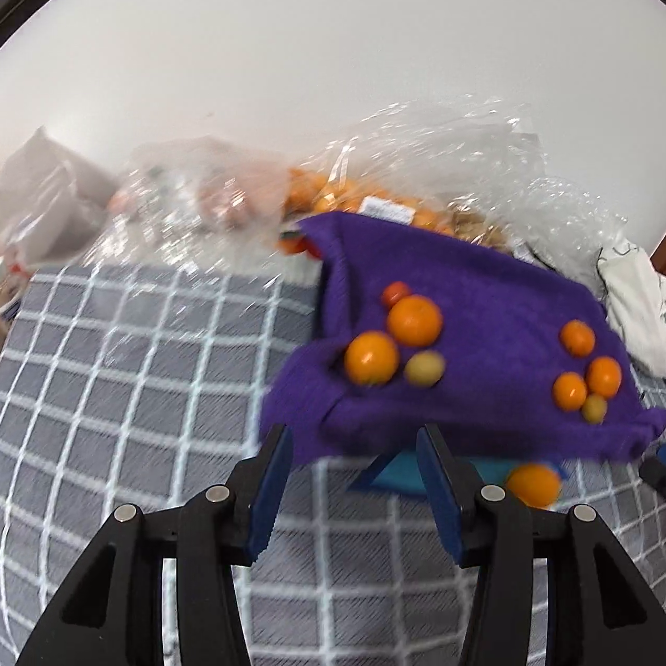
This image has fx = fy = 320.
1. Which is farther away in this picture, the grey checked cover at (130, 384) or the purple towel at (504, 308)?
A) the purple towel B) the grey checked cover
A)
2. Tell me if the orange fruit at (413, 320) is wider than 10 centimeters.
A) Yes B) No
B)
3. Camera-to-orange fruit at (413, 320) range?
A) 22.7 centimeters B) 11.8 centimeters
A)
